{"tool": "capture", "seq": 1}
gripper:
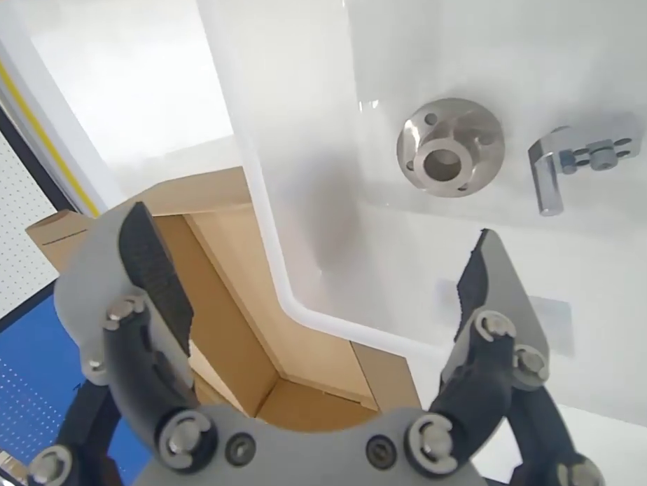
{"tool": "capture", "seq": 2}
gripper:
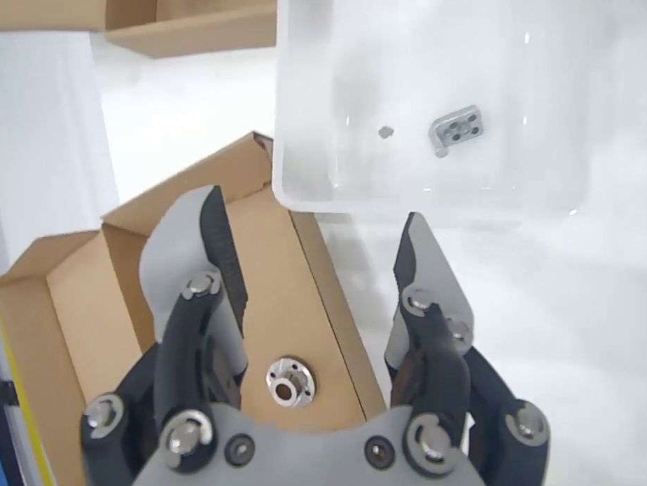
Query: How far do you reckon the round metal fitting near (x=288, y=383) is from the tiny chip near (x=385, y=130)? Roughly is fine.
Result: Around 262 mm.
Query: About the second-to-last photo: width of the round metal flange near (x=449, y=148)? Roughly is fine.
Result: Around 54 mm.
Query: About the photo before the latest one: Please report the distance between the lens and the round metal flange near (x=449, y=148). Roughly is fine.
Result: Around 168 mm.
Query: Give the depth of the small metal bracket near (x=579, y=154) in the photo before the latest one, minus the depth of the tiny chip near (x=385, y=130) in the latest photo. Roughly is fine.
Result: -159 mm.
